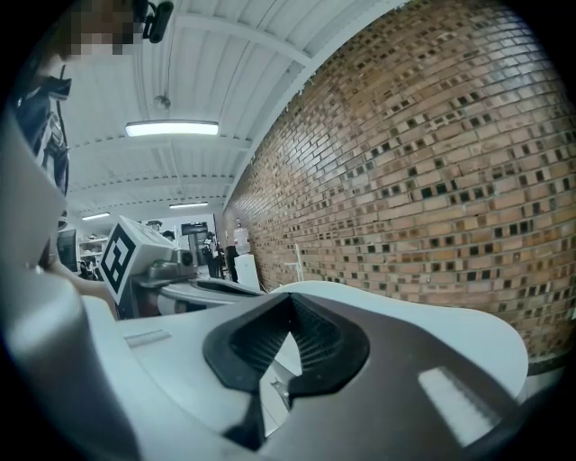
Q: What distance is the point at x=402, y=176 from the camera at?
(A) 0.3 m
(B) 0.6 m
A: (B)
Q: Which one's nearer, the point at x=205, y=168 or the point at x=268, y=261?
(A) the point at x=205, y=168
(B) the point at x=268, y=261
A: (B)
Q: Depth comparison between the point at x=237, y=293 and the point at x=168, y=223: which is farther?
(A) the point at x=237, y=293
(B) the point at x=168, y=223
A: (B)
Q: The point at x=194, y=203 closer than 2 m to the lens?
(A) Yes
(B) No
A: (B)
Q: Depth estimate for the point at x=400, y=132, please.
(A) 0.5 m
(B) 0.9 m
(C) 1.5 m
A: (A)
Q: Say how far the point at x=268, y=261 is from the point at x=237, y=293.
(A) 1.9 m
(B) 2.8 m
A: (A)
